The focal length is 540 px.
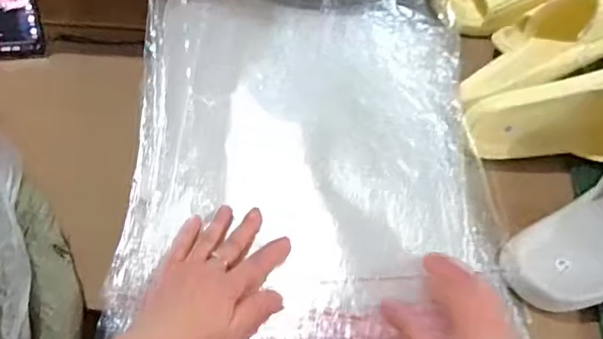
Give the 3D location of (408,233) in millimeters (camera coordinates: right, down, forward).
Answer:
(96, 62, 544)

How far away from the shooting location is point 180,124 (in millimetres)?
552

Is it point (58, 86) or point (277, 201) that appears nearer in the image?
point (277, 201)

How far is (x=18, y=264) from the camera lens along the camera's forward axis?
42.2cm

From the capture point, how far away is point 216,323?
444 millimetres

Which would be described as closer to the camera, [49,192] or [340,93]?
[340,93]

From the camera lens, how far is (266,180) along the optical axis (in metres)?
0.559

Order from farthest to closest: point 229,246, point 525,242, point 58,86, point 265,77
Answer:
point 58,86 → point 265,77 → point 525,242 → point 229,246

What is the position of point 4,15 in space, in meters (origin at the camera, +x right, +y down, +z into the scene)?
(-0.369, -0.194, 0.630)

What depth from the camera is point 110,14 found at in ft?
2.387

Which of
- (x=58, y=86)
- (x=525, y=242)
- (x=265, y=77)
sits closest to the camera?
(x=525, y=242)

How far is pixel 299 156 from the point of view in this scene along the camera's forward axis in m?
0.583

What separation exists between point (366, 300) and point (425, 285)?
5.1cm

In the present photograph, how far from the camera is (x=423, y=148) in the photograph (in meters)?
0.602

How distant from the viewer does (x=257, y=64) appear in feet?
2.060

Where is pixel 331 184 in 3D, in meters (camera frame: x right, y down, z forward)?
(0.027, 0.016, 0.568)

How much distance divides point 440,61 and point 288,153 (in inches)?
8.36

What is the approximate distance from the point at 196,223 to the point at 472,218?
10.61 inches

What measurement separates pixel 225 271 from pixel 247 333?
58mm

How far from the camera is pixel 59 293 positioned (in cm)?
44.8

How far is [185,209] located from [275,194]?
93mm

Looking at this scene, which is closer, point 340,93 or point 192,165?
point 192,165

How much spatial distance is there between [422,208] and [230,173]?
19.0 centimetres
